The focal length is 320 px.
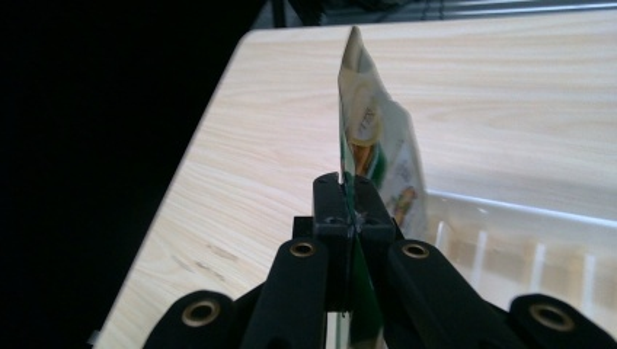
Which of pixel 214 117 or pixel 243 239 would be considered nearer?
pixel 243 239

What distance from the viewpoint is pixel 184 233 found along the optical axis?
0.398 meters

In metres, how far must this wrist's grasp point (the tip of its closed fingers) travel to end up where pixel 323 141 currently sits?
0.233

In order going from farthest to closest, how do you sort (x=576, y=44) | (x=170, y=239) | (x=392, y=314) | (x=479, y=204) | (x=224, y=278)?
(x=170, y=239) → (x=224, y=278) → (x=576, y=44) → (x=479, y=204) → (x=392, y=314)

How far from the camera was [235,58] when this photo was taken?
0.471 m

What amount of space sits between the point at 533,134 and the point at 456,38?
121 mm

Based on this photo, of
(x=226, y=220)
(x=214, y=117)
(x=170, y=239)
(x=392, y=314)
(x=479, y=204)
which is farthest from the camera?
(x=214, y=117)

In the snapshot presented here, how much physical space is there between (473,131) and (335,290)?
9.56 inches

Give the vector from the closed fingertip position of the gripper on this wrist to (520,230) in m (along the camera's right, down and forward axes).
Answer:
(0.112, 0.026, 0.066)

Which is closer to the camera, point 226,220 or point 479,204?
point 479,204

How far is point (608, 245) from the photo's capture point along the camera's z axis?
15.6 cm

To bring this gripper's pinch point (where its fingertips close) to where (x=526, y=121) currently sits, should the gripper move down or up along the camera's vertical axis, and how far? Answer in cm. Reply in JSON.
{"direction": "up", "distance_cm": 4.9}

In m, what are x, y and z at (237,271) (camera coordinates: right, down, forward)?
(-0.075, 0.104, 0.339)

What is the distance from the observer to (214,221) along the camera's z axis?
1.242 feet

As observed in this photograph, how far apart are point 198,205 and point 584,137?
388 millimetres

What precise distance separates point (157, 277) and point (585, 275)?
16.20 inches

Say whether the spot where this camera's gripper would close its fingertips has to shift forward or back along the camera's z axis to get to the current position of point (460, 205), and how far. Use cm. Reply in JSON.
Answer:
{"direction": "forward", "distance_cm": 6.9}

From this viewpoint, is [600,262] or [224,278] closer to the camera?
[600,262]

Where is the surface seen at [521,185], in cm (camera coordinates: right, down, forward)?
(16.3, 0.9, 24.0)

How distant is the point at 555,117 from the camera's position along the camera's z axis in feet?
0.801

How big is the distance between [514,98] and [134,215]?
64.4 cm

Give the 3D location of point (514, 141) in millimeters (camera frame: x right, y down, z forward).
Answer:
(166, -26, 253)

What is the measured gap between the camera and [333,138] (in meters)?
0.336

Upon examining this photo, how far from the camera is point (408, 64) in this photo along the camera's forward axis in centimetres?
32.3

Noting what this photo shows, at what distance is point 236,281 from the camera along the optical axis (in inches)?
13.20

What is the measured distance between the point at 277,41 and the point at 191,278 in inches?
12.84

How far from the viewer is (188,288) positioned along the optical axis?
364 millimetres
